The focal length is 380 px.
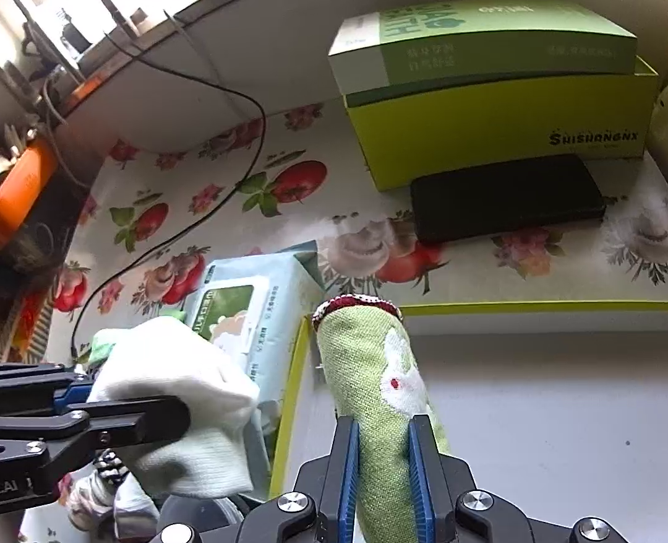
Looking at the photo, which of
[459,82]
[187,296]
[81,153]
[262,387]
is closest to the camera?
[262,387]

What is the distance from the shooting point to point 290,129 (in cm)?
49.4

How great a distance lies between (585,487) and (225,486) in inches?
7.69

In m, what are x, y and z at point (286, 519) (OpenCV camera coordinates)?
(-0.011, 0.050, 0.066)

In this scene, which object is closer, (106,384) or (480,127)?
(106,384)

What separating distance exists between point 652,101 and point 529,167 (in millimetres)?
141

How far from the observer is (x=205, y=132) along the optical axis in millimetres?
552

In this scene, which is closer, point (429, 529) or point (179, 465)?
point (429, 529)

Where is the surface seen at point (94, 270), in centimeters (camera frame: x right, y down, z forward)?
(-36.3, -1.5, 49.4)

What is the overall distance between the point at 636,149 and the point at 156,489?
44.5cm

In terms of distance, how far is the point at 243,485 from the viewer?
144mm

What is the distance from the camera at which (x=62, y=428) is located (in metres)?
0.099

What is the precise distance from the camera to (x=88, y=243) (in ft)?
1.648

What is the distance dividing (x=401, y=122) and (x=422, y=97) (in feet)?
0.099

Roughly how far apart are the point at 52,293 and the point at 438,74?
0.638 metres

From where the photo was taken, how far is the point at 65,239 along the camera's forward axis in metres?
0.613

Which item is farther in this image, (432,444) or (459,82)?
(459,82)

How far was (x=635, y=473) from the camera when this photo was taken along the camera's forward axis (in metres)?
0.146

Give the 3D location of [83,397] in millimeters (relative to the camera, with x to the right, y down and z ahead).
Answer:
(-116, 51, 139)

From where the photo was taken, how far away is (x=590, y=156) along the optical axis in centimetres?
28.7

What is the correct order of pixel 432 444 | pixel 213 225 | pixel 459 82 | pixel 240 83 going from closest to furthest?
pixel 432 444 < pixel 459 82 < pixel 213 225 < pixel 240 83

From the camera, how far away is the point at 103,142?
560mm

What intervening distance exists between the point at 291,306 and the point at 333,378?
0.409 feet
